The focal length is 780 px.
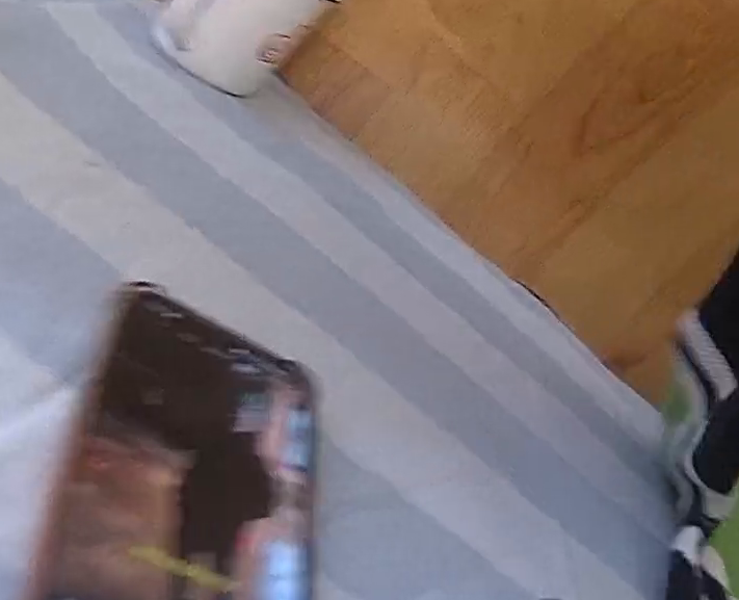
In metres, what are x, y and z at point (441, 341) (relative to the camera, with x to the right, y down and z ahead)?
(0.035, 0.020, 0.383)

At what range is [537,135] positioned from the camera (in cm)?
56.2

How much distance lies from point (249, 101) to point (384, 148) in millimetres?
151

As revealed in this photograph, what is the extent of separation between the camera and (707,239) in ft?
1.850

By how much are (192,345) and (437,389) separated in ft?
0.454

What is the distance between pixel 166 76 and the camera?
40.0 centimetres

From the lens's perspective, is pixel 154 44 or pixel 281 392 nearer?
pixel 281 392

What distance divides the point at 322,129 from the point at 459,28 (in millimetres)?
138

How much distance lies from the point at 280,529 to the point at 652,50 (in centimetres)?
45.9

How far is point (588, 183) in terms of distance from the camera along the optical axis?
0.568 metres

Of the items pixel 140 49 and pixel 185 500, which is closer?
pixel 185 500

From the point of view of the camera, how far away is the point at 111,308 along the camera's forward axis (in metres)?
0.244

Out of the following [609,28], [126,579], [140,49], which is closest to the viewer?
[126,579]

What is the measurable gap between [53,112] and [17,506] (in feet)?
0.627

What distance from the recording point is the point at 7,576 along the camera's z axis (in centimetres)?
15.4

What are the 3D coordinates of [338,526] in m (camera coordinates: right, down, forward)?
(-0.010, 0.071, 0.238)

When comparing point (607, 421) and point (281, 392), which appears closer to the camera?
point (281, 392)

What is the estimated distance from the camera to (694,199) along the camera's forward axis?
55.5 centimetres

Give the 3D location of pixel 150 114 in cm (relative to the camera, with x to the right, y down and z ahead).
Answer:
(-10.4, -9.1, 35.6)

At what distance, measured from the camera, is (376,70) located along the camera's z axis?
564 mm

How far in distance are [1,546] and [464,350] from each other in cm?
27.4

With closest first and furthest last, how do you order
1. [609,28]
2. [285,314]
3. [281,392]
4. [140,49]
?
1. [281,392]
2. [285,314]
3. [140,49]
4. [609,28]

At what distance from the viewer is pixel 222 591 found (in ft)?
0.594
